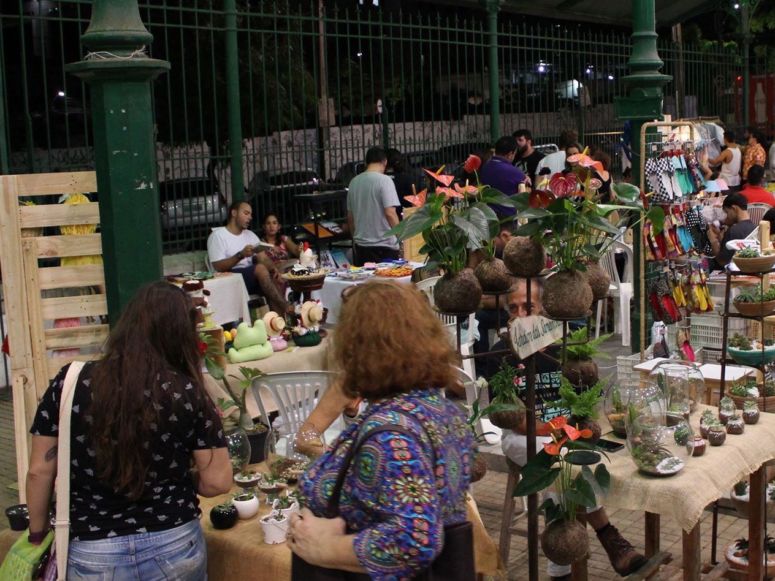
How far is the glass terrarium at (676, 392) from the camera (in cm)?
412.9
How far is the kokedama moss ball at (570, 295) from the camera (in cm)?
362.7
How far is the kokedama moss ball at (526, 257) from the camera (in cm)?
368.0
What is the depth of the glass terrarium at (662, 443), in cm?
372.7
